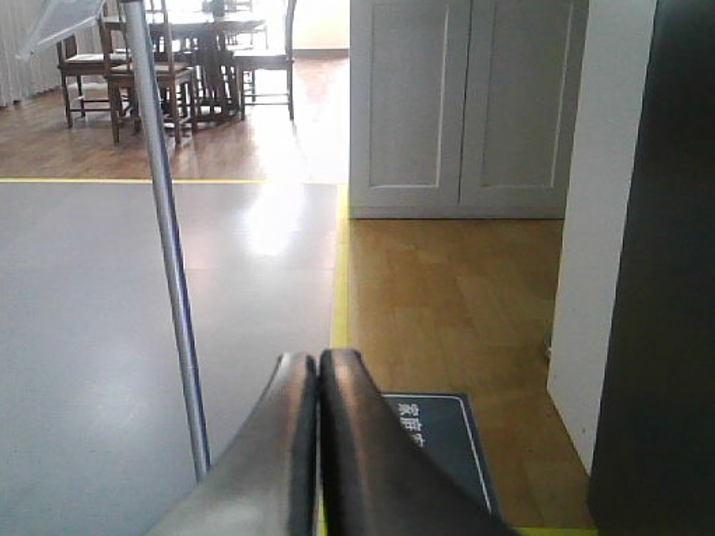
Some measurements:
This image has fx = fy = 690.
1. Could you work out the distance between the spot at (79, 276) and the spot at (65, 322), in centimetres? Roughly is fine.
34cm
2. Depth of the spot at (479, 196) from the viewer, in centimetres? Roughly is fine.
289cm
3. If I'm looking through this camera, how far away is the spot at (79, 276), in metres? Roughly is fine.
2.39m
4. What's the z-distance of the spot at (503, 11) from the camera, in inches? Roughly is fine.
102in
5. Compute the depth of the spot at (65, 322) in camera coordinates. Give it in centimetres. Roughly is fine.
209cm
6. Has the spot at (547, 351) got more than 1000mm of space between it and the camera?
yep
